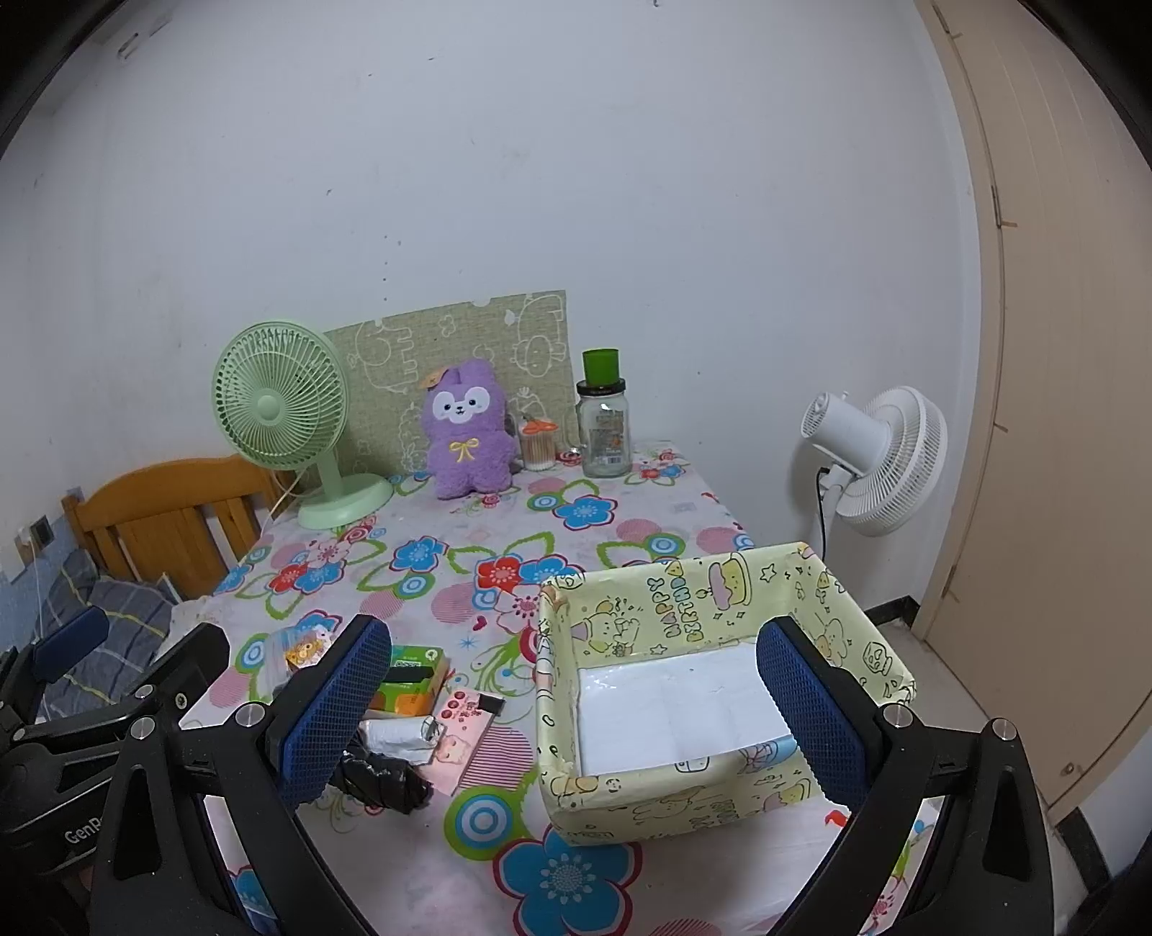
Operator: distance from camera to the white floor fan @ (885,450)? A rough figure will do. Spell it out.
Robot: sixty-three centimetres
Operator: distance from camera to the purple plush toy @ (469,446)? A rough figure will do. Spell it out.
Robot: sixty-four centimetres
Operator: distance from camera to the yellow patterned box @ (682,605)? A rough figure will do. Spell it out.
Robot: thirty centimetres
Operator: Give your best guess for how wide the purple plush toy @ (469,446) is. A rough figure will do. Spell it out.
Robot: twelve centimetres
